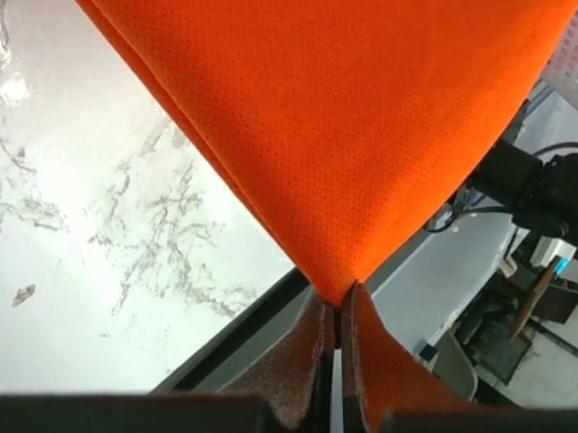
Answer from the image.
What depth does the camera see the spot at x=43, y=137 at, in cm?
20.4 cm.
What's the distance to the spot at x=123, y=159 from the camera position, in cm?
23.7 cm.
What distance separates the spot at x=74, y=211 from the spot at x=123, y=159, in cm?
2.9 cm.
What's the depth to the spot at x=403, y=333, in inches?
30.7 in.
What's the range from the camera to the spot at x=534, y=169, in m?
0.554 m.
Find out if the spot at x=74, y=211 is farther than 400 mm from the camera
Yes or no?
No.
